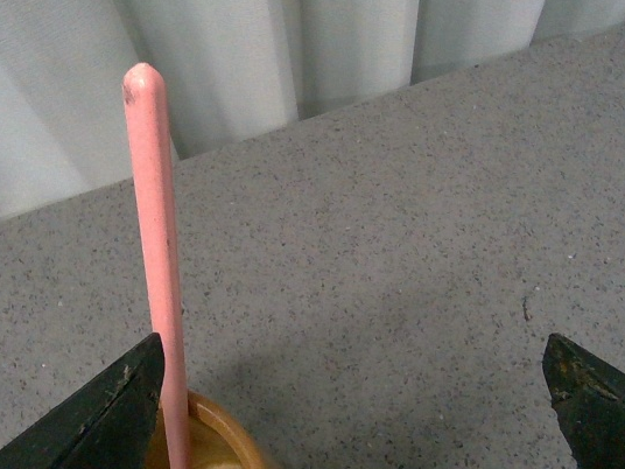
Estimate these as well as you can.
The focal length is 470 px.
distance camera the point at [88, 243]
33.2 cm
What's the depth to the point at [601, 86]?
38.9 cm
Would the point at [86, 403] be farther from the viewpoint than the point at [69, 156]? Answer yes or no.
No
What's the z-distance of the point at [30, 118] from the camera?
30.2 cm
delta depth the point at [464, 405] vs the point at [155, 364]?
15.7 cm
